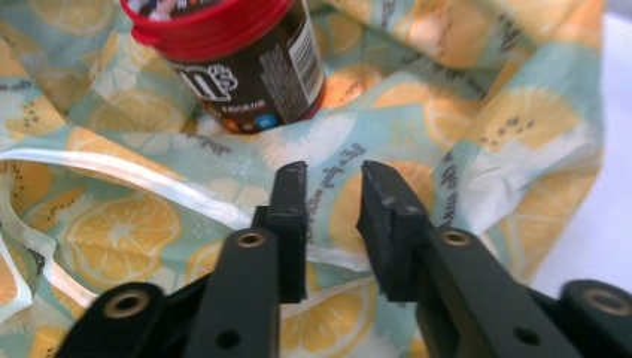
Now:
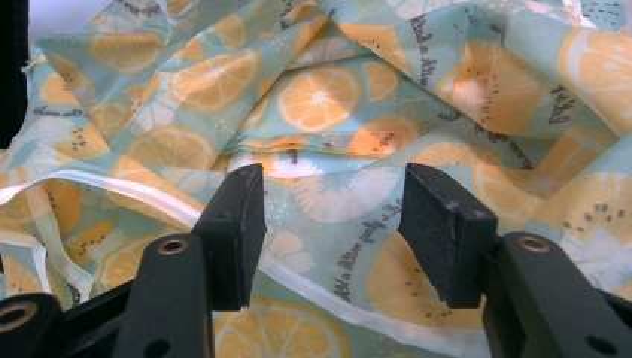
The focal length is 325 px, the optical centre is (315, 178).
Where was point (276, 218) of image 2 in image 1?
[241, 174]
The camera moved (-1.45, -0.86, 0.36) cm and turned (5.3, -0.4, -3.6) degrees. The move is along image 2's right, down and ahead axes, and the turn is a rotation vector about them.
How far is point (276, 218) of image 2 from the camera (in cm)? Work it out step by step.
In image 1: (241, 174)
Lens distortion: small
Corrected for the turn = (241, 174) rotated by (-5.3, 0.4, 3.6) degrees = (243, 200)
Disparity in x = 243 - 276 = -33 px
Pixels from centre = 243 - 315 = -72 px
Depth = (focal length · move right - pixels from centre · move ahead) / disparity = (325 · (-1.45) - (-72) · 0.36) / (-33) = (-471.25 - (-25.92)) / (-33) = -445.33 / (-33) = 13.5 cm
